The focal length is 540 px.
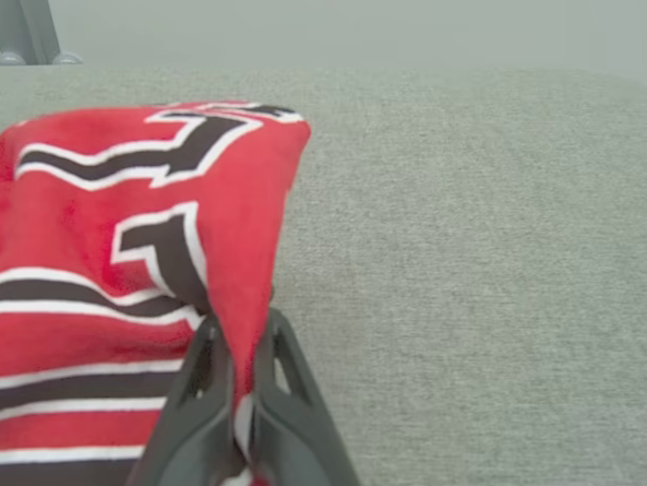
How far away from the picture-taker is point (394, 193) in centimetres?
24.9

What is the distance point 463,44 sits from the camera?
64.8cm

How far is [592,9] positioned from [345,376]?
2.010 feet

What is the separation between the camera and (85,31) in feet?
1.910

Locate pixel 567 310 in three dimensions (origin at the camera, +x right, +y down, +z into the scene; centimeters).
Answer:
(8.7, 2.5, 21.3)

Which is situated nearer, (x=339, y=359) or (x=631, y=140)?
(x=339, y=359)

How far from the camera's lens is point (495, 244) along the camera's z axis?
23.4 centimetres

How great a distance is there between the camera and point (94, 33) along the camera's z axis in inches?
23.03

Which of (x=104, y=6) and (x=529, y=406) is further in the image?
(x=104, y=6)

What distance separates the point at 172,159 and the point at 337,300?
0.102m

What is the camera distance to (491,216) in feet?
0.810

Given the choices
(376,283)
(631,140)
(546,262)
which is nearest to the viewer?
(376,283)

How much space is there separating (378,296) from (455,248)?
0.146 ft

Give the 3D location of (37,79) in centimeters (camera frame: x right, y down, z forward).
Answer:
(-16.9, -9.9, 30.2)

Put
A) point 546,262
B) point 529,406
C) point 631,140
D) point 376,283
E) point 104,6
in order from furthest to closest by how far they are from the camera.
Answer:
point 104,6 > point 631,140 > point 546,262 > point 376,283 > point 529,406

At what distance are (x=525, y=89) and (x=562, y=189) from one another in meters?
0.107

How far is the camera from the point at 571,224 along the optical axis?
251 millimetres

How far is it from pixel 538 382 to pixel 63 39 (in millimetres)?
608

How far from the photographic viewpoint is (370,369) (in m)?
0.178

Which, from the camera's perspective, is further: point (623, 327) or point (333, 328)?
point (623, 327)

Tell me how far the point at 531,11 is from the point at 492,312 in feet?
1.736

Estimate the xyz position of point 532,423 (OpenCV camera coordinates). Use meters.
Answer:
(0.064, 0.056, 0.175)

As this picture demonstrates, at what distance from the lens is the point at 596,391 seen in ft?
0.615
